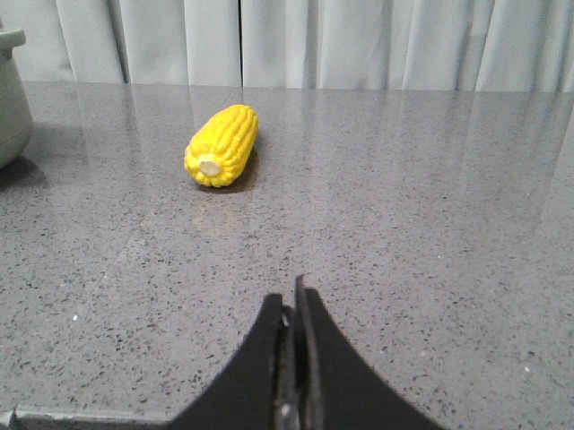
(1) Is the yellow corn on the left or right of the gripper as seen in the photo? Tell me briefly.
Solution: Left, no doubt.
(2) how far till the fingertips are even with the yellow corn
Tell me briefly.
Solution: About 25.1 cm along the axis.
